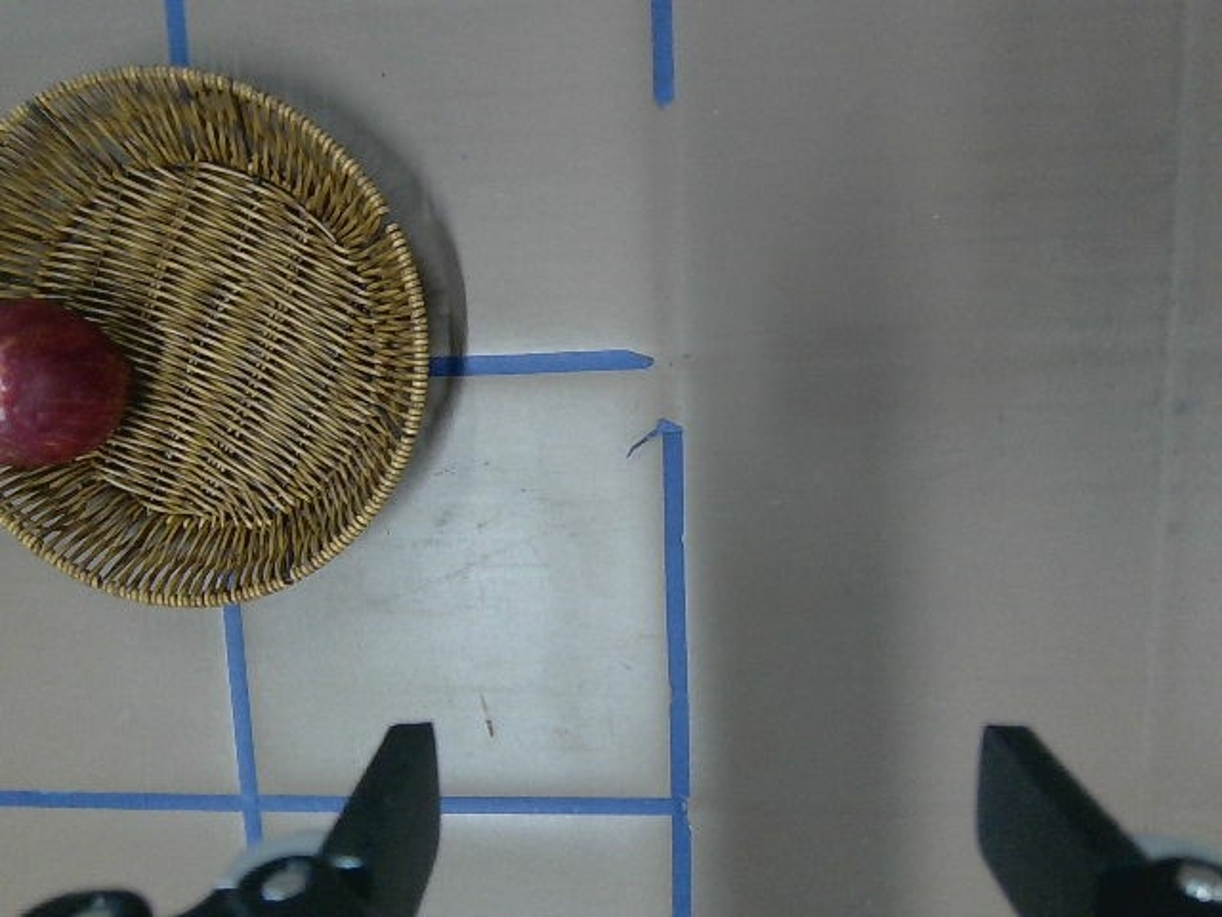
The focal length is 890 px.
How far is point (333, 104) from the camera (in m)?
0.424
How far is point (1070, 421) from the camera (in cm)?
42.5
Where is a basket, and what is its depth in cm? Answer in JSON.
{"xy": [176, 205], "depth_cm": 43.0}
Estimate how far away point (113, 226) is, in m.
0.432
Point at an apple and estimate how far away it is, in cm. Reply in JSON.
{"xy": [65, 377], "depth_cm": 40.2}
